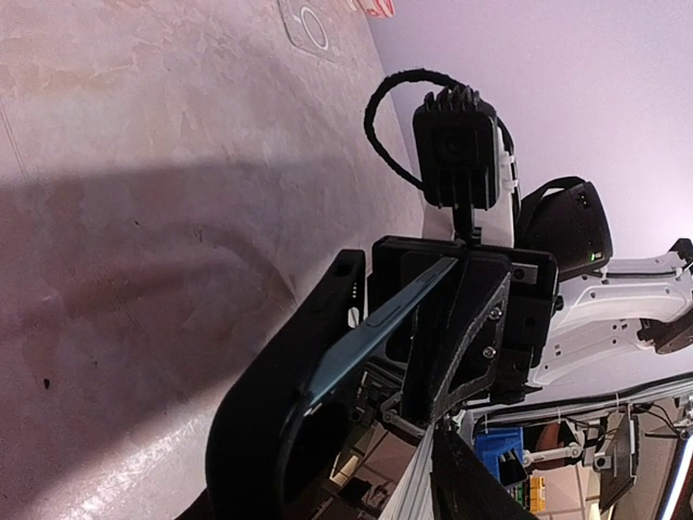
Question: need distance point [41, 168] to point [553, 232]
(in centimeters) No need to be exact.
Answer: 28 cm.

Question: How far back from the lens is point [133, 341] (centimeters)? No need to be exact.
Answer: 13 cm.

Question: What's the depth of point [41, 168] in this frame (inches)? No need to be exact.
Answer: 4 in.

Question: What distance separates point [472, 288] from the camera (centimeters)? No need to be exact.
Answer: 16 cm.

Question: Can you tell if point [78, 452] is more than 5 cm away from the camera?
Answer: Yes.

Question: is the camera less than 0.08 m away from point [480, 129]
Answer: No.

